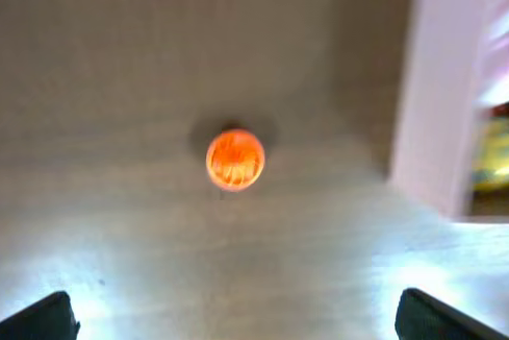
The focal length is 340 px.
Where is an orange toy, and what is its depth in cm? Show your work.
Location: (234, 155)
Edge pixels: (235, 129), (235, 191)
Span in the image = 191 − 129 = 62 px
True span ≈ 5.4 cm
Depth = focal length × true span / span in the image = 340 × 5.4 / 62 = 29.6 cm
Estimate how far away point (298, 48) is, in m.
0.28
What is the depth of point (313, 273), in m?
0.36
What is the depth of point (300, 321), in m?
0.38
